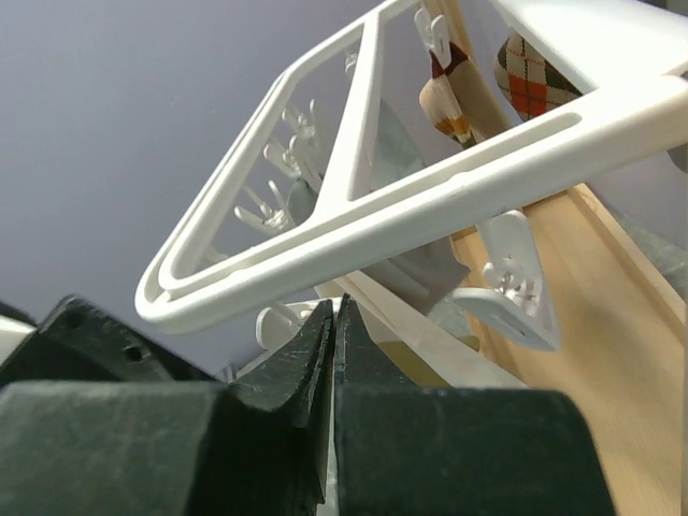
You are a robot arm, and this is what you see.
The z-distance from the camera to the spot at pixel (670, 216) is 563 millimetres.
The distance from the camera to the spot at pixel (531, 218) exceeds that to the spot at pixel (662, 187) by 172 millimetres.
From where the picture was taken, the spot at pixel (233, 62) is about 583 millimetres away.
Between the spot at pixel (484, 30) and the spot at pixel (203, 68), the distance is 431 millimetres.
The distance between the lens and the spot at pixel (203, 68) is 576 millimetres.
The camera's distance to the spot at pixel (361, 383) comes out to 77 millimetres.
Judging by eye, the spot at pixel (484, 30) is 658 millimetres from the camera.
